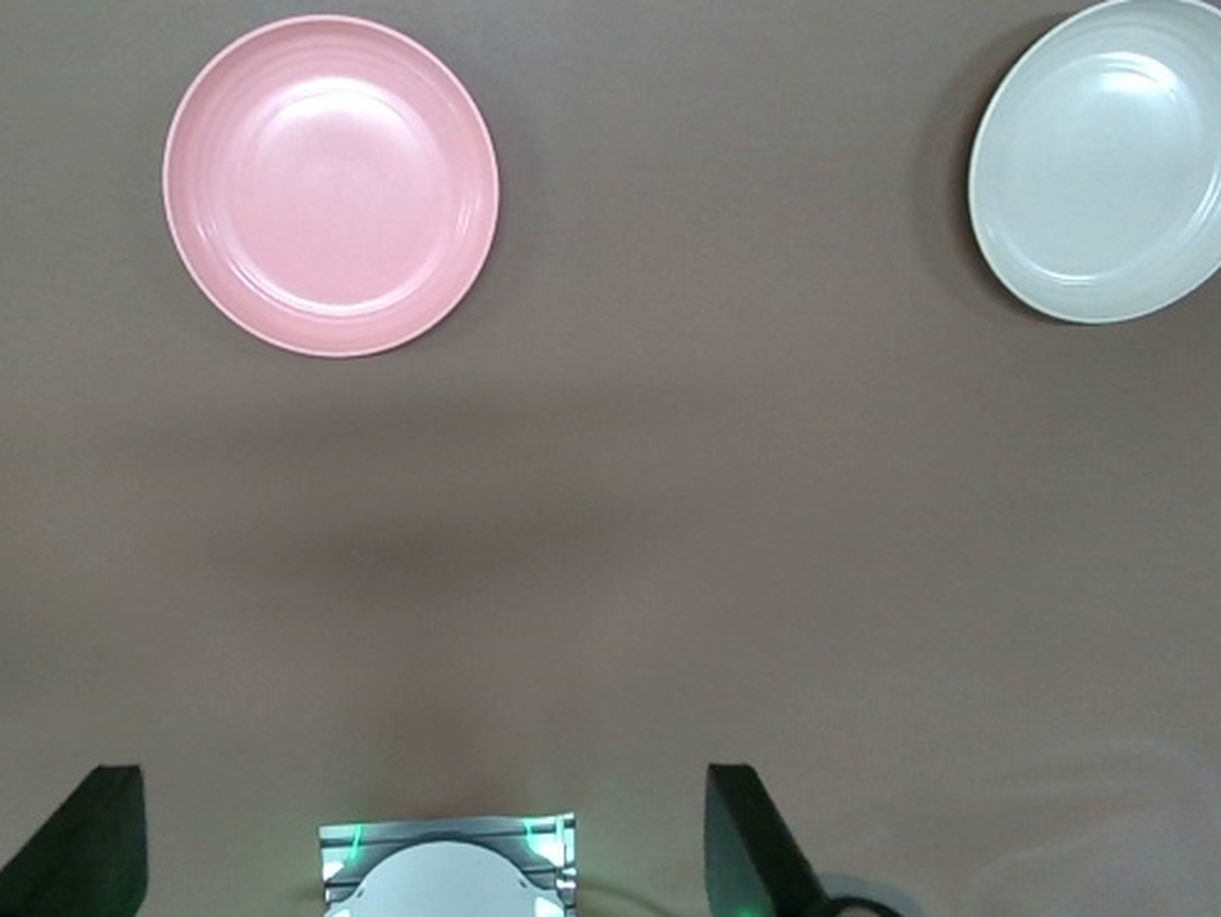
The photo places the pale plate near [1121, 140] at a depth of 59.0 centimetres.
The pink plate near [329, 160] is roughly 19.6 centimetres across.
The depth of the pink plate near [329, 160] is 57.8 centimetres.
